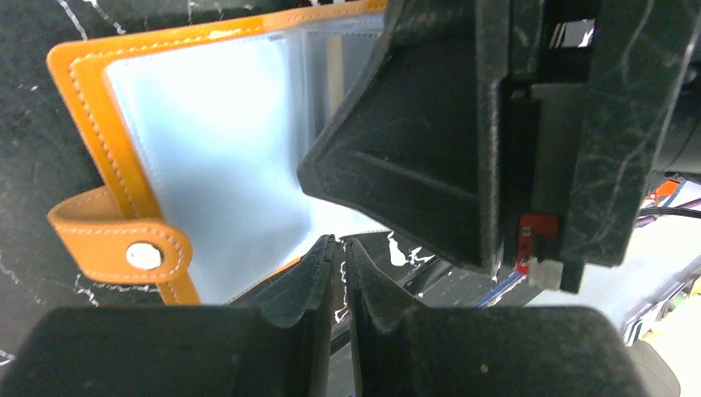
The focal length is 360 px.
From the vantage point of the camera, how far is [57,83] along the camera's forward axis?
0.094 metres

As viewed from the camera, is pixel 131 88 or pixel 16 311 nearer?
pixel 131 88

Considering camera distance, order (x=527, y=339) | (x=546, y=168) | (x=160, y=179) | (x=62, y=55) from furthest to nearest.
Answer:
(x=160, y=179), (x=62, y=55), (x=546, y=168), (x=527, y=339)

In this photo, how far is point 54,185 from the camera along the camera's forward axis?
114 mm

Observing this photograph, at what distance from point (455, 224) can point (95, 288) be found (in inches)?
5.33

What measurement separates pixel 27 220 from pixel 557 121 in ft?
0.500

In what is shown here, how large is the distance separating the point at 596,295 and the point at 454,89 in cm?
46.7

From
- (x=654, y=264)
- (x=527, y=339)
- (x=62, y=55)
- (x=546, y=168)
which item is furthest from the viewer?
(x=654, y=264)

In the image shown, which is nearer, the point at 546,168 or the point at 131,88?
the point at 546,168

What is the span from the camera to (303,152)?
0.477 feet

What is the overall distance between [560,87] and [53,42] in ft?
0.413

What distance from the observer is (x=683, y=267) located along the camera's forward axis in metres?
0.563

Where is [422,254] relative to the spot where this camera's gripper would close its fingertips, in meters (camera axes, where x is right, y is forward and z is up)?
(0.052, 0.077, -0.015)

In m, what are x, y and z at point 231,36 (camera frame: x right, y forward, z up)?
(-0.036, 0.113, 0.053)

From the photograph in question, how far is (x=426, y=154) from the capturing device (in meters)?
0.098

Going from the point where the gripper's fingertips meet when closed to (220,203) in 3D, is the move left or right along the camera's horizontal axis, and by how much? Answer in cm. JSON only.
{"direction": "left", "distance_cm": 4.3}

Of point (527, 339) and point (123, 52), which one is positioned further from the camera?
point (123, 52)

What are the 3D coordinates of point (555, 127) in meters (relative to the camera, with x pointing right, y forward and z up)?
(0.039, 0.065, 0.014)

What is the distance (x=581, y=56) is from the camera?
6.8 cm

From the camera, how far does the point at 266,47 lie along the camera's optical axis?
12.0 cm

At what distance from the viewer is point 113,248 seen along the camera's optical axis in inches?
4.12

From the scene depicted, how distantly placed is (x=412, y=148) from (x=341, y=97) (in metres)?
0.056

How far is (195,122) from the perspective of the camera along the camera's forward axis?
11.7 centimetres

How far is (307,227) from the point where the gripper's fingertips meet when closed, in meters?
0.021

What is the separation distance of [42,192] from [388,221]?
0.111 m

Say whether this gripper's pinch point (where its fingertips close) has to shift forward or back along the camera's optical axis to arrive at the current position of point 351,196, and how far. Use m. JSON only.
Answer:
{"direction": "back", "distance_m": 0.026}

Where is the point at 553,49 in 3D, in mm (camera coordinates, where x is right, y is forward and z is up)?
(42, 70, 30)
